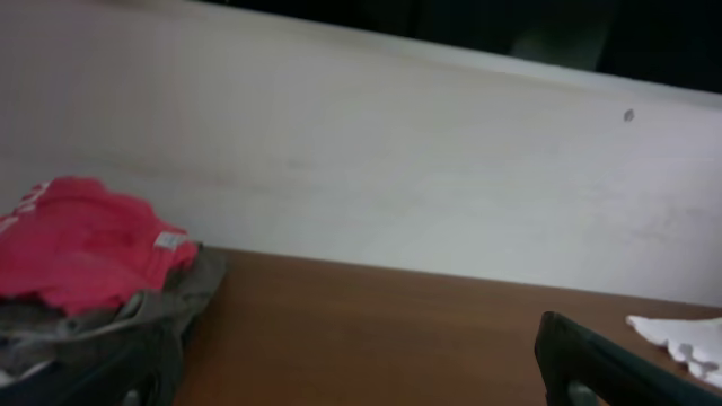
### In this image, is the white care label at column 169, row 240 less than 100 centimeters from the tips of the fingers?
Yes.

